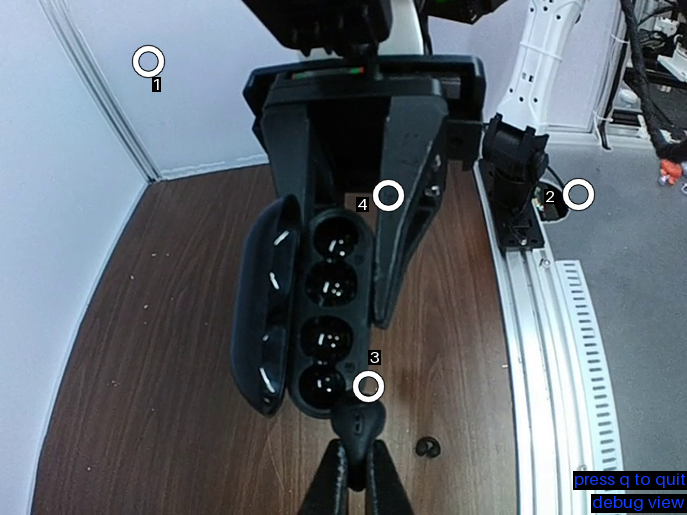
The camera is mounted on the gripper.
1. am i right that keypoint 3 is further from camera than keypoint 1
no
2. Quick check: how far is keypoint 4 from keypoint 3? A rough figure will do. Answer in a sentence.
Measured point to point, keypoint 4 and keypoint 3 are 333 mm apart.
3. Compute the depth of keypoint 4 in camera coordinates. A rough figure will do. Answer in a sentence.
Relative to the camera, keypoint 4 sits at a depth of 114 mm.
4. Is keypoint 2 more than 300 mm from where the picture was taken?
yes
